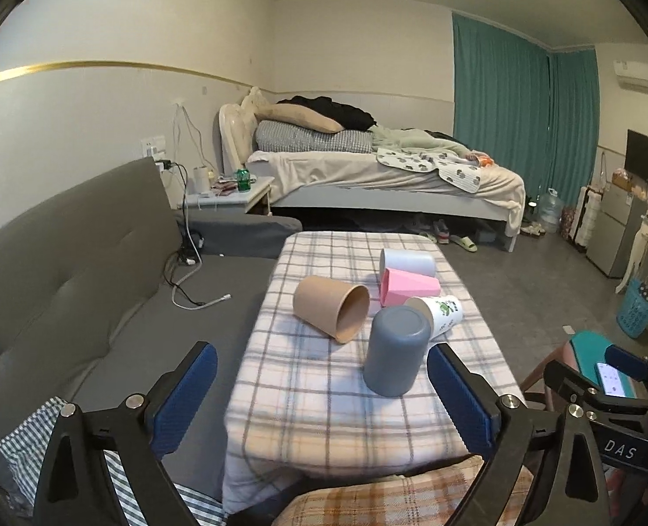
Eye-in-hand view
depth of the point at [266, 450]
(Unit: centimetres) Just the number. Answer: 23.8
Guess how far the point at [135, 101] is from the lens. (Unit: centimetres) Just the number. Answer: 76.6
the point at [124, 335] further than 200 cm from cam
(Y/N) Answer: N
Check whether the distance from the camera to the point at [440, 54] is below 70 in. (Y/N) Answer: N
